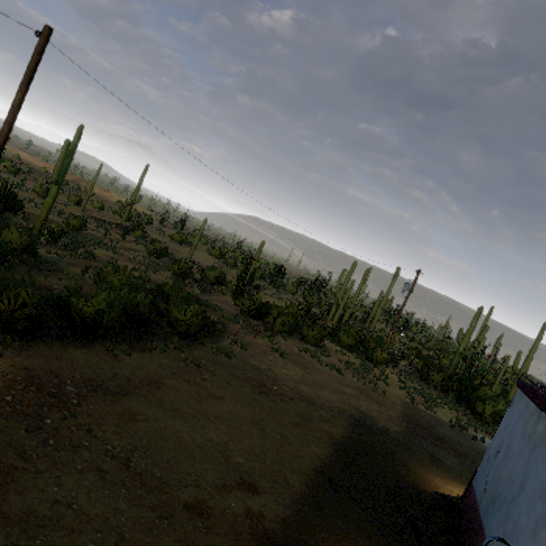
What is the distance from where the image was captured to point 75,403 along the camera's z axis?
11.2 m

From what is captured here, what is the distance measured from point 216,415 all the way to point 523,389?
28.1 ft

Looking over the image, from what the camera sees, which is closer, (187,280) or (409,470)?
(409,470)

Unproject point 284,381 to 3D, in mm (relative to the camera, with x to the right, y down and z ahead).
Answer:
(437, 4591, 21419)

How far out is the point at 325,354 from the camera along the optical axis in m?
31.7

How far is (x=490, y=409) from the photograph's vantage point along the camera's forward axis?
35156 mm

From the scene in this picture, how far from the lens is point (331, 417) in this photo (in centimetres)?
1869

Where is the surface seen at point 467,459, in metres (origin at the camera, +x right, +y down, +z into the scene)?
(8.56, 8.27, 22.98)

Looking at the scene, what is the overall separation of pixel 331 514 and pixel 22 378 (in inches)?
301

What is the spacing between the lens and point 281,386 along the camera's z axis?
20362 millimetres

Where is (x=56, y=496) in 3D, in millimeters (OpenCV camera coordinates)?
(-3418, 3520, 7852)

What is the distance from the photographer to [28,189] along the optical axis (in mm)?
62110

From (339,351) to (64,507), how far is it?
2925 cm

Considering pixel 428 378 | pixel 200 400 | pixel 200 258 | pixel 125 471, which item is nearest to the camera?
pixel 125 471

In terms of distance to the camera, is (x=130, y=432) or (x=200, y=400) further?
(x=200, y=400)

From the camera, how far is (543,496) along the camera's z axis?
4874mm

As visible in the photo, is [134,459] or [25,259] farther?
[25,259]

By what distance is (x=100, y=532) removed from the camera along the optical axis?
24.7 ft

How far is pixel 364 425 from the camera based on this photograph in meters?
19.9

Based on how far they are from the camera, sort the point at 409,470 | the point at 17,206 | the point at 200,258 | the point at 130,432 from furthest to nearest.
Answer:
the point at 200,258
the point at 17,206
the point at 409,470
the point at 130,432

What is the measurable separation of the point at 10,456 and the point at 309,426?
33.1 ft

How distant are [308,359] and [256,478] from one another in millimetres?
17545

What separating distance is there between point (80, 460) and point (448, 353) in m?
72.7
